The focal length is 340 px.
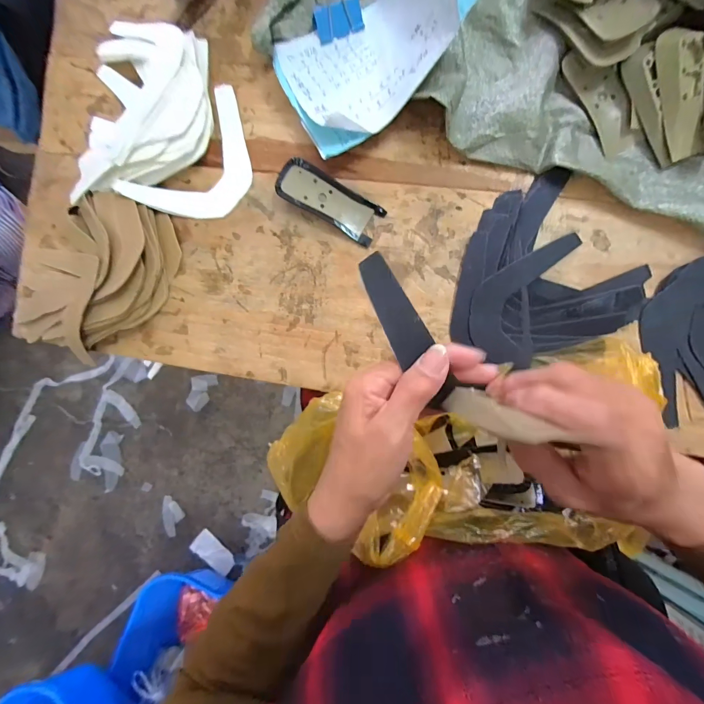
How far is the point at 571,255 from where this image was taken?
0.34 meters

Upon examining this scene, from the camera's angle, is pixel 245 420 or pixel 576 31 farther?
pixel 245 420

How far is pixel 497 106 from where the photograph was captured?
33.8 cm

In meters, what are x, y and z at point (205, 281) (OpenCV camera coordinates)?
(-0.169, -0.081, 0.395)

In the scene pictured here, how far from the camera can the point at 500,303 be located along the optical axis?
0.34m

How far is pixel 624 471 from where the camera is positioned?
15.9 centimetres

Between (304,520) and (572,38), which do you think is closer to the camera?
(304,520)

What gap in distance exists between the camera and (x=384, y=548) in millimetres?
293

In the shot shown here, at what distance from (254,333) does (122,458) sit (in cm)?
113.1

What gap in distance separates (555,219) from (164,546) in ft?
4.58

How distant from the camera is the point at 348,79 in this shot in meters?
0.36

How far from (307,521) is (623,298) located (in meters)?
0.35

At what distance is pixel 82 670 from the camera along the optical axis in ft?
3.35

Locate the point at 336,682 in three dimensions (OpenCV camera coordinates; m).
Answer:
(-0.008, 0.179, 0.185)

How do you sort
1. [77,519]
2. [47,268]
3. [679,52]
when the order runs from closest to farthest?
[679,52] < [47,268] < [77,519]

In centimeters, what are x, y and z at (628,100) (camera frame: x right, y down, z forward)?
(26.4, -24.0, 32.5)

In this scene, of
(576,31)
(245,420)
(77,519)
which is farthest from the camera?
(77,519)

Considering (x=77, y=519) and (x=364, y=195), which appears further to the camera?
(x=77, y=519)

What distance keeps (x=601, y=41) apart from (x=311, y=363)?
16.06 inches

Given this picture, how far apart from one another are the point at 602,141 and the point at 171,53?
46.1cm

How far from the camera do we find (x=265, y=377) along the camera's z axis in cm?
38.2

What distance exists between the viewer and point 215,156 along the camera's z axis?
15.67 inches

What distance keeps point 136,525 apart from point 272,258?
1266 mm
